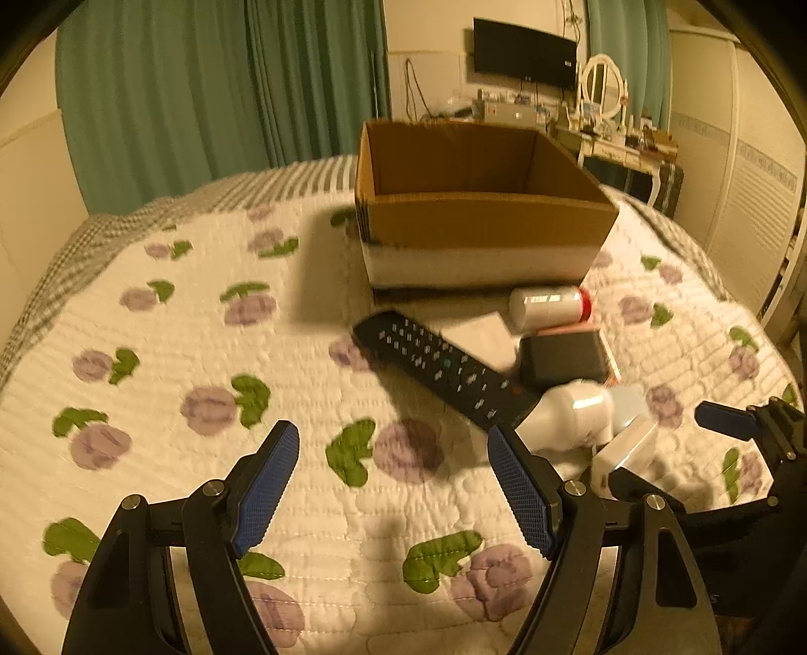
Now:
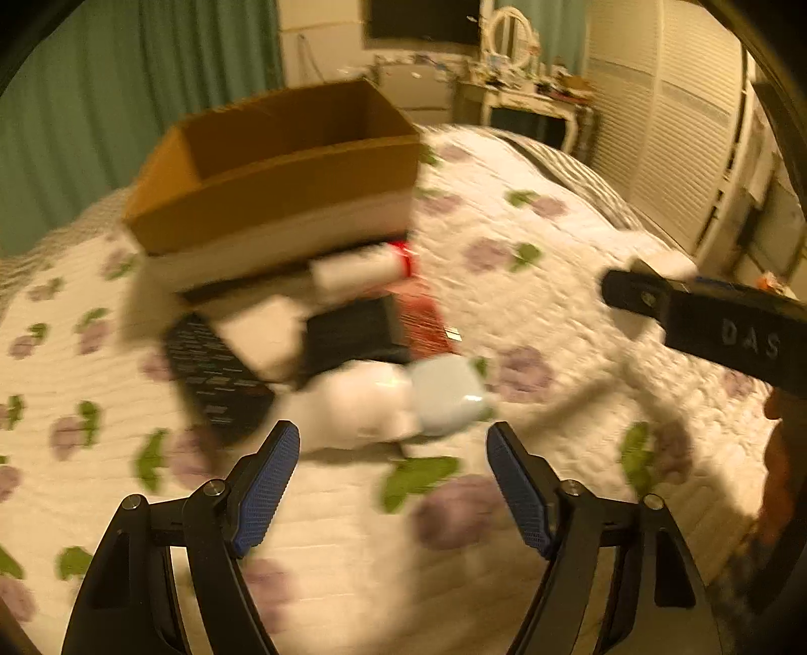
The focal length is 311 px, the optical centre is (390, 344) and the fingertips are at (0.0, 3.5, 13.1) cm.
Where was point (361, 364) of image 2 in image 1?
[586, 383]
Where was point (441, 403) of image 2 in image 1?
[626, 421]
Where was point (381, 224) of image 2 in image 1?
[570, 271]
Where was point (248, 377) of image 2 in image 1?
[498, 379]
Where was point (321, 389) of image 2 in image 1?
[559, 399]
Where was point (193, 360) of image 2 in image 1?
[427, 355]
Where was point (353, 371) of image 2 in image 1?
[582, 387]
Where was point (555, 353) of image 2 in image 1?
[682, 392]
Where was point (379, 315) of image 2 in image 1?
[591, 347]
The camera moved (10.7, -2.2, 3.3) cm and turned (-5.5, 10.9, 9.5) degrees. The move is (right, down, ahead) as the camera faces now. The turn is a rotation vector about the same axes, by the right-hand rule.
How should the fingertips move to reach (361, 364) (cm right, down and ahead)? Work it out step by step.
Same point in image 1: (586, 383)
Lens distortion: too large to triangulate
Depth by eye ≈ 16.4 cm
Right of the camera = (x - centre x) · depth / focal length = (361 - 390) · 16.4 / 311 = -1.5 cm
Down from the camera = (y - centre y) · depth / focal length = (364 - 344) · 16.4 / 311 = 1.1 cm
Offset = (right, down, depth) - fingertips = (-1.5, 1.1, 16.4) - (0.0, 3.5, 13.1) = (-1.5, -2.4, 3.3) cm
Would the fingertips close on that exact spot? no
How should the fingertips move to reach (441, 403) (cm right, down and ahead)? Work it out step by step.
Same point in image 1: (626, 421)
Lens distortion: too large to triangulate
Depth by eye ≈ 17.0 cm
Right of the camera = (x - centre x) · depth / focal length = (441 - 390) · 17.0 / 311 = 2.8 cm
Down from the camera = (y - centre y) · depth / focal length = (403 - 344) · 17.0 / 311 = 3.2 cm
Offset = (right, down, depth) - fingertips = (2.8, 3.2, 17.0) - (0.0, 3.5, 13.1) = (2.8, -0.3, 3.9) cm
Would the fingertips close on that exact spot? no
